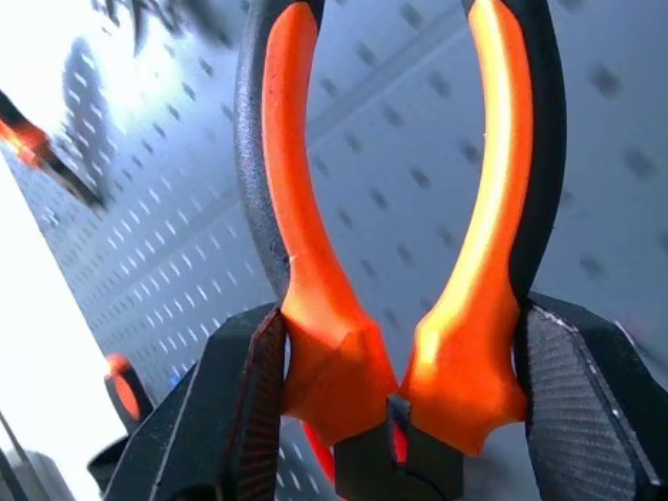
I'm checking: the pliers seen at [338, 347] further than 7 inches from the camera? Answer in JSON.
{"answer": false}
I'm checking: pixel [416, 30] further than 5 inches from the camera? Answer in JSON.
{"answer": true}
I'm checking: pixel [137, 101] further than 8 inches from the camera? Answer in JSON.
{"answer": true}
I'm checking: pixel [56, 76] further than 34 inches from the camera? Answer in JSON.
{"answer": false}
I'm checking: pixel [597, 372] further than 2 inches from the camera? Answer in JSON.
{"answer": true}
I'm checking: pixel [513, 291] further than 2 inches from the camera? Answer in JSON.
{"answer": true}
